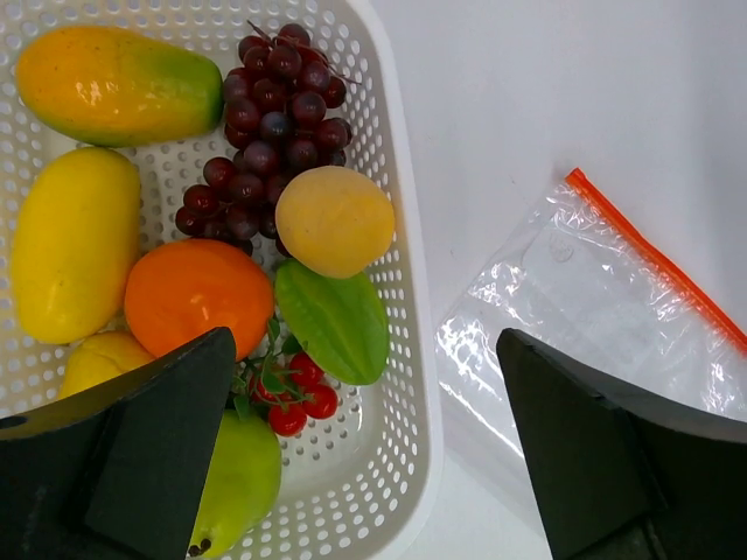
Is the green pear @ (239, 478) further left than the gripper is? yes
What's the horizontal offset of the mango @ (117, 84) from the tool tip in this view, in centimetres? left 14.4 centimetres
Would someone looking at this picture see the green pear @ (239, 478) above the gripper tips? no
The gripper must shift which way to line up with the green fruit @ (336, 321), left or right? left
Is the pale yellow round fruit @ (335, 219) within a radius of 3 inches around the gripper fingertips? no
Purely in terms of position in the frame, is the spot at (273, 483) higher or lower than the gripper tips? lower
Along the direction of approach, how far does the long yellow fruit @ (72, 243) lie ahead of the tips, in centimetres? 9.3 centimetres
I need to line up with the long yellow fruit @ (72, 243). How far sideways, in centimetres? left 16.4 centimetres
